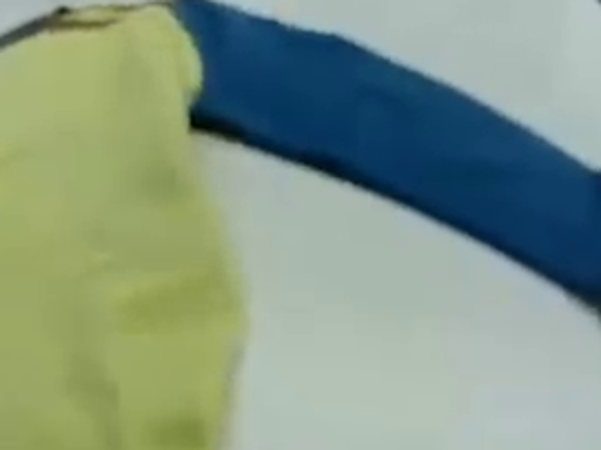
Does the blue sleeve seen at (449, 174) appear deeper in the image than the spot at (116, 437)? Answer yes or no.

yes

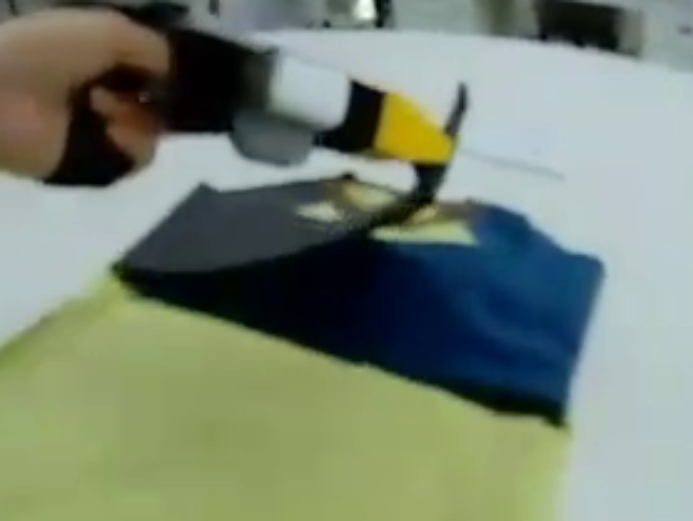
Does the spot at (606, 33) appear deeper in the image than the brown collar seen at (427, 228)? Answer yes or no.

yes

